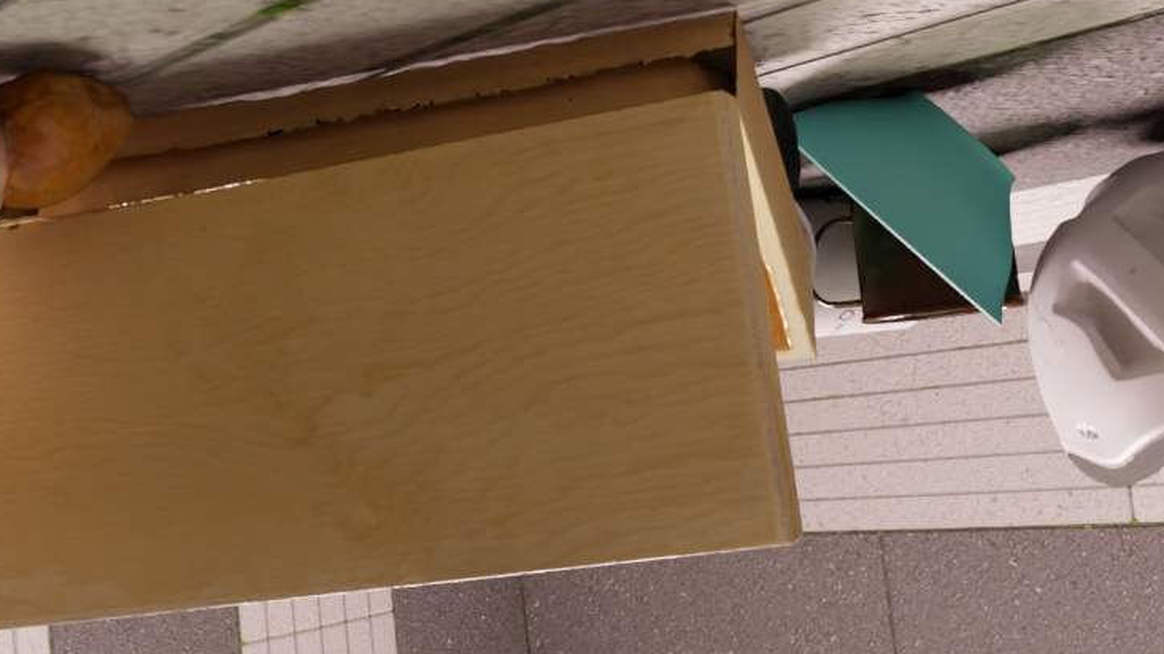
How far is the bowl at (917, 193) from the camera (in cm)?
57.3
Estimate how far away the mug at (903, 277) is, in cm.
78.0
